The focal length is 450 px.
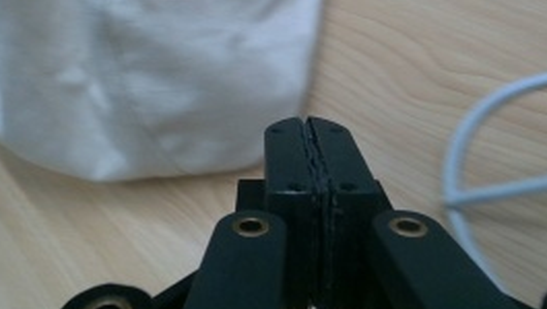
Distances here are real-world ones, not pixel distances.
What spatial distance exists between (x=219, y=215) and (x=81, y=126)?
0.07 metres

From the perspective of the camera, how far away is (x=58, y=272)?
187 millimetres

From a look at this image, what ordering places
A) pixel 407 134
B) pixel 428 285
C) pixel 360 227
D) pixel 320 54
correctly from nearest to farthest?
pixel 428 285
pixel 360 227
pixel 407 134
pixel 320 54

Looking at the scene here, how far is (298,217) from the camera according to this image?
8.0cm

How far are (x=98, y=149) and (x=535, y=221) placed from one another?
17.7cm

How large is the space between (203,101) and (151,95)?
0.02 meters

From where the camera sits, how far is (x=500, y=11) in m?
0.24

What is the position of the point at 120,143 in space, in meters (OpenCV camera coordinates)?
(-0.064, -0.005, 0.186)

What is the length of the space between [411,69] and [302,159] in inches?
6.05

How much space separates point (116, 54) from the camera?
0.17 m

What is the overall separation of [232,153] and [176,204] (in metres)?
0.03

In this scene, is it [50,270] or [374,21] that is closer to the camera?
[50,270]

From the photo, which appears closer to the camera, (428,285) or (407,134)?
(428,285)

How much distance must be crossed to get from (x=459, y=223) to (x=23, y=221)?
0.611 feet

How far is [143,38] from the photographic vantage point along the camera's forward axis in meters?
0.17

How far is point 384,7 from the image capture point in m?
0.25

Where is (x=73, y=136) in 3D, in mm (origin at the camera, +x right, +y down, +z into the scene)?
(-86, -8, 190)

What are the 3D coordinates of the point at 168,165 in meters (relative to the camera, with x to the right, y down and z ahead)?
(-0.045, 0.005, 0.193)

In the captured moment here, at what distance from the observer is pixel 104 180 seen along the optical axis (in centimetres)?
19.5

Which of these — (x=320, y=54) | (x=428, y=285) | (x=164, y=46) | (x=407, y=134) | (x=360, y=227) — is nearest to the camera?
(x=428, y=285)

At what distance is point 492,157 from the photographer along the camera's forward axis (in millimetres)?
190

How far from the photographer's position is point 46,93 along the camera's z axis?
0.19 m

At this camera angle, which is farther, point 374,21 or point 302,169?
point 374,21
